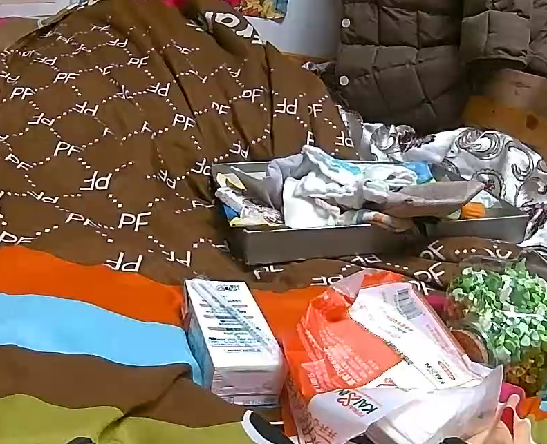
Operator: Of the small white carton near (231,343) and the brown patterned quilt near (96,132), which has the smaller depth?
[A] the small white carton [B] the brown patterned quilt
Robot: [A]
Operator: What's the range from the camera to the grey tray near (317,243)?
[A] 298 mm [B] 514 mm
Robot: [B]
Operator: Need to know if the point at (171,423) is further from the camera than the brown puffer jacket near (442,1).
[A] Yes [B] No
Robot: [B]
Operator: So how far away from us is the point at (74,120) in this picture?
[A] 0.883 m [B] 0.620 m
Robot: [B]
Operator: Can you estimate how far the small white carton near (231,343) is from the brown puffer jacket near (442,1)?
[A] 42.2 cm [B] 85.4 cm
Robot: [B]
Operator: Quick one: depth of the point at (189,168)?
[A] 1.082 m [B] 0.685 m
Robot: [B]
